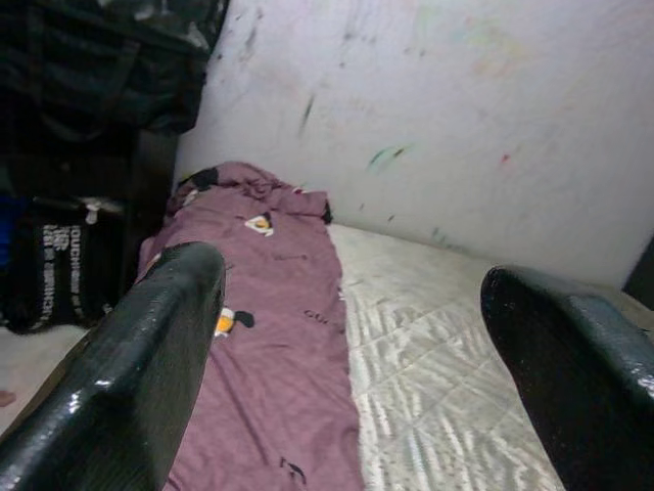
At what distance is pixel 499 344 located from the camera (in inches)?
3.77

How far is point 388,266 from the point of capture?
1244mm

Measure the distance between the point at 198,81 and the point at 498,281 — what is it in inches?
42.83

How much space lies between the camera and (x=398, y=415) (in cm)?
67.6

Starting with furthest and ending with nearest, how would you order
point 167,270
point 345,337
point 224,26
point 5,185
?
point 224,26
point 5,185
point 345,337
point 167,270

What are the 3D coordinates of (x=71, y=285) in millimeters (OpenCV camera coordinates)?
(-696, 114, 1106)

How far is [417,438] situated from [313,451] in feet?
0.64

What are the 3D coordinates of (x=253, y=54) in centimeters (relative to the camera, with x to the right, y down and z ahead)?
(-23.5, -58.0, 127.1)

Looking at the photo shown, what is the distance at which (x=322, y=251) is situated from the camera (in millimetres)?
1128

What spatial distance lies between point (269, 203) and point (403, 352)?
0.67m

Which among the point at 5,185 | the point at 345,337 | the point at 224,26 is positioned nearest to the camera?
the point at 345,337

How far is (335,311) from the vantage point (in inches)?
35.15

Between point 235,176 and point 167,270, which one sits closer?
point 167,270

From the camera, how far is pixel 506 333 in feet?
0.30

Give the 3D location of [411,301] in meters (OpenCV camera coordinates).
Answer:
(0.210, 0.150, 1.075)

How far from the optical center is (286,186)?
139.9 cm

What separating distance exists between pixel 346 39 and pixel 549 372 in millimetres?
1363

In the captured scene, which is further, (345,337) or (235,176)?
(235,176)

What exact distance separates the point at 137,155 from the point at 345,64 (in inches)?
27.13

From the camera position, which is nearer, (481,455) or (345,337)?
(481,455)

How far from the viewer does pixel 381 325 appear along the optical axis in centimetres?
92.2

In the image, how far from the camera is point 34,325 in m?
1.09

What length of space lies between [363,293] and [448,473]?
50.1 centimetres
